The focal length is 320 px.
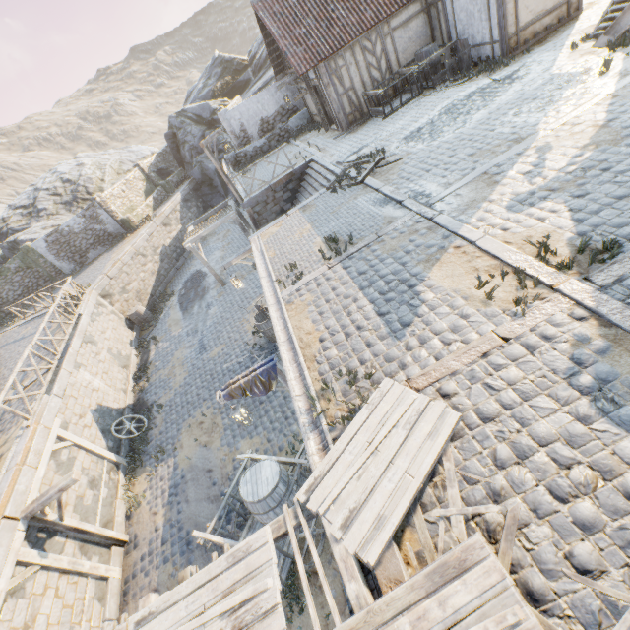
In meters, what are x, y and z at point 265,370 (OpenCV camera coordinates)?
(-1.06, 1.19, 6.72)

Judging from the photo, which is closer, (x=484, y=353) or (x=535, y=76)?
(x=484, y=353)

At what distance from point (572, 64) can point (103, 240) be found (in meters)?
28.0

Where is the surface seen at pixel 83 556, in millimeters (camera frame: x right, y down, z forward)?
(-5968, 6221, 8109)

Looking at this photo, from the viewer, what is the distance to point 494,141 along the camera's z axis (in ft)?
26.8

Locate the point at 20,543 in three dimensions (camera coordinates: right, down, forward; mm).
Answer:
(-6573, 5103, 7023)

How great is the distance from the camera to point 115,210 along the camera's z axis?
935 inches

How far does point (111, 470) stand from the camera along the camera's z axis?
10695mm

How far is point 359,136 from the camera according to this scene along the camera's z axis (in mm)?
13797

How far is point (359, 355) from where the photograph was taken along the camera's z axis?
17.8 ft

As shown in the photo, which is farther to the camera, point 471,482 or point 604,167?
point 604,167

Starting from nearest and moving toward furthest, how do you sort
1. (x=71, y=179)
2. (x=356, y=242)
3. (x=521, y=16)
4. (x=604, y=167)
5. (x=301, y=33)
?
1. (x=604, y=167)
2. (x=356, y=242)
3. (x=521, y=16)
4. (x=301, y=33)
5. (x=71, y=179)

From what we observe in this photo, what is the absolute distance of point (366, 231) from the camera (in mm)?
8164

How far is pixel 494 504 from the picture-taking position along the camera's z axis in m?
3.26

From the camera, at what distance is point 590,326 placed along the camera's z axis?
157 inches

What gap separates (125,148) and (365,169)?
122 ft

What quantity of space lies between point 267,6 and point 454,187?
1352 cm

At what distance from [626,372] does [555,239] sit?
100 inches

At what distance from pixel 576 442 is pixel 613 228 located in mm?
3534

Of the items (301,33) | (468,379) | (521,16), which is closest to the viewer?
(468,379)

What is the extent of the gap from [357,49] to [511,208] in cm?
1215

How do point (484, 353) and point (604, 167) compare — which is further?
point (604, 167)

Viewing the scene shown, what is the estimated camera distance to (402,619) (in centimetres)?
282
